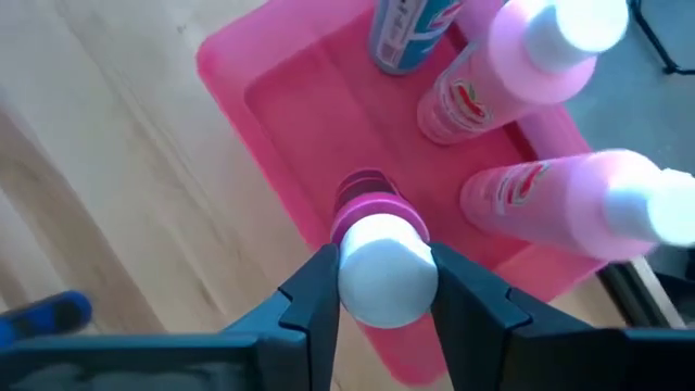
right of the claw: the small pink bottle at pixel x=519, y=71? yes
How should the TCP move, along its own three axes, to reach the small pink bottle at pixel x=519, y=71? right: 5.8 cm, up: 5.3 cm, forward: 6.0 cm
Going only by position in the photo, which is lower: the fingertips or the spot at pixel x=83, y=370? the spot at pixel x=83, y=370
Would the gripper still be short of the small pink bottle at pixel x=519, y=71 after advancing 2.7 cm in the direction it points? yes
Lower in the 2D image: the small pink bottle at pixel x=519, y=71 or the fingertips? the fingertips
